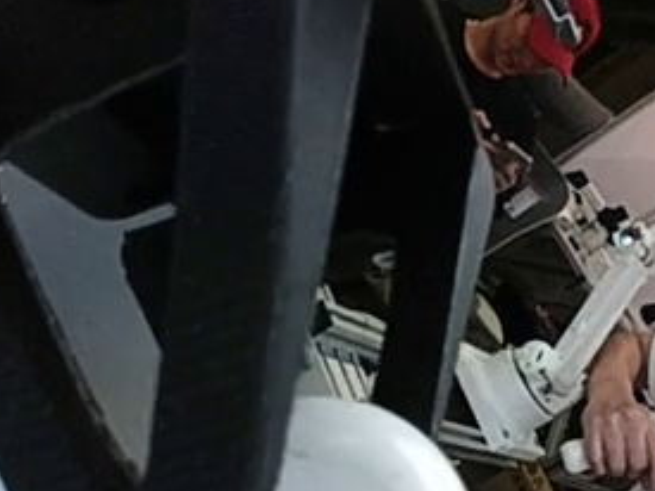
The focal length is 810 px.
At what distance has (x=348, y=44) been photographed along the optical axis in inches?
2.85

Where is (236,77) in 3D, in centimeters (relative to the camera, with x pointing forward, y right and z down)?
(6.4, -0.7, -1.4)

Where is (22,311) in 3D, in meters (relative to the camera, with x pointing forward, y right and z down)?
(0.074, -0.029, 0.006)

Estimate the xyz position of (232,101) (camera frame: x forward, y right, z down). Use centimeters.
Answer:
(6.5, -0.8, -1.2)

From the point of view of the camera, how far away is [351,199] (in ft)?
0.453

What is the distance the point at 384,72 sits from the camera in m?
0.126

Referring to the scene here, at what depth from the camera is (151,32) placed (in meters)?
0.074

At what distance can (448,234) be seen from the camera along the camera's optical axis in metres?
0.133

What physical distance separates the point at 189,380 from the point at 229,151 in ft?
0.061

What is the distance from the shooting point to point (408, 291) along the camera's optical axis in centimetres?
13.1

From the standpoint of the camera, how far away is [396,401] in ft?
0.413

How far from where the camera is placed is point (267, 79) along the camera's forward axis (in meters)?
0.064

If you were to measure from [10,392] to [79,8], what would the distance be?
0.036 metres

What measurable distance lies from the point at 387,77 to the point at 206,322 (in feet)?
0.242

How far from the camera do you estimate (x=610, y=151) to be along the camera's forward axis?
3.805 meters
